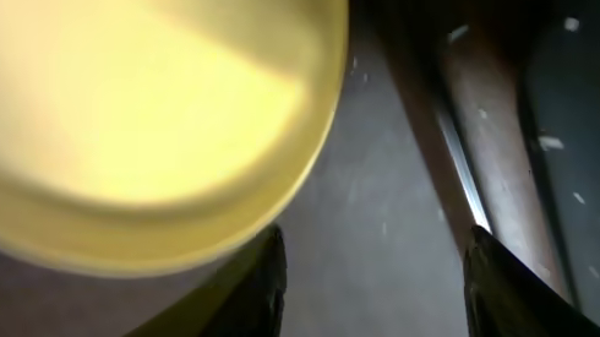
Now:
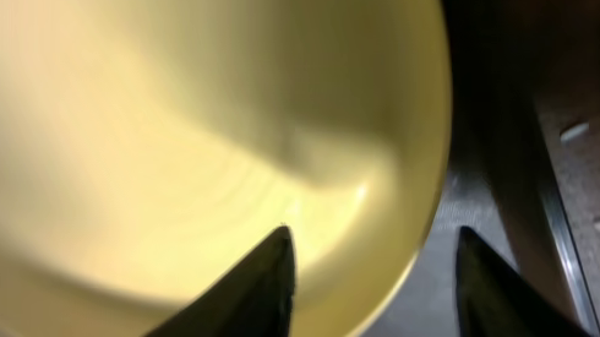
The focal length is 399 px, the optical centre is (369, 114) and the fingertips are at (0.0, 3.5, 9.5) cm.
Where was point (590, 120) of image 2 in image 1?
[470, 22]
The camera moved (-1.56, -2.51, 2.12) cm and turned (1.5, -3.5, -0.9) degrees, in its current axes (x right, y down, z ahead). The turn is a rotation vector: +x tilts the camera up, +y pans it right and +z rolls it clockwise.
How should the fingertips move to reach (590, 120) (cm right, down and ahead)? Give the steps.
Same point in image 1: (470, 22)
Lens distortion: small
With the camera's turn undone = (470, 22) rotated by (-1.5, 3.5, 0.9) degrees = (497, 33)
Shift in x = 497 - 590 = -93 px
Pixels from centre = 497 - 369 = 128 px
Depth = (focal length × move right - pixels from centre × move ahead) / shift = (399 × (-1.56) - 128 × 2.12) / (-93) = (-622.44 - 271.36) / (-93) = -893.8 / (-93) = 9.6 cm
Right of the camera = (x - centre x) × depth / focal length = (590 - 369) × 9.6 / 399 = 5.3 cm
Down from the camera = (y - centre y) × depth / focal length = (120 - 114) × 9.6 / 399 = 0.1 cm
Offset = (right, down, depth) - fingertips = (5.3, 0.1, 9.6) - (0.0, 3.5, 9.5) = (5.3, -3.4, 0.1) cm
Would closing now pinch that exact spot? no
